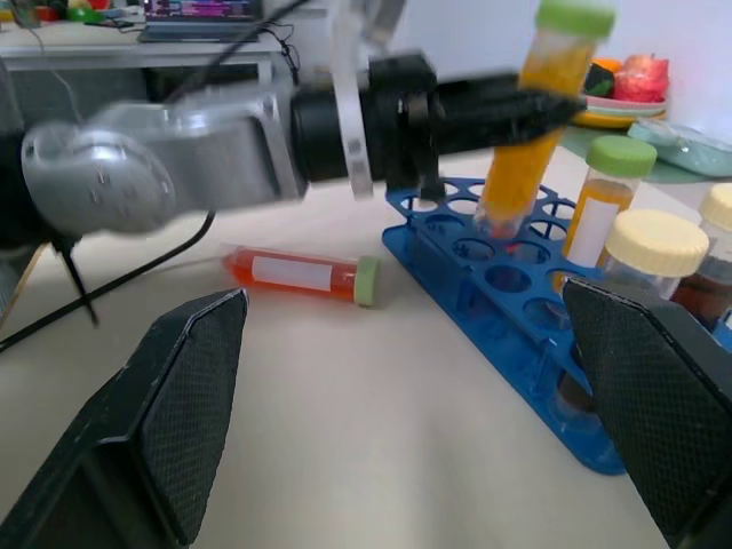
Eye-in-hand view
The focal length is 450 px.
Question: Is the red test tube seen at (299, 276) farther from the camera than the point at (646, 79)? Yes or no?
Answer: no

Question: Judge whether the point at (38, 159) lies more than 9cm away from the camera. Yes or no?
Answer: yes

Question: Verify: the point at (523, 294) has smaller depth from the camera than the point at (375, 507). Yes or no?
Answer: no

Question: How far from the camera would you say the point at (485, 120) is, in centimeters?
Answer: 21.3cm, roughly.

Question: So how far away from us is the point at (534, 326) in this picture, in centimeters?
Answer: Close to 23.6cm.

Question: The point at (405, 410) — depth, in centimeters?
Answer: Somewhere near 23.4cm.

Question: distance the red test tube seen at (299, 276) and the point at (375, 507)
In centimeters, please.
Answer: About 15.6cm, straight-line.

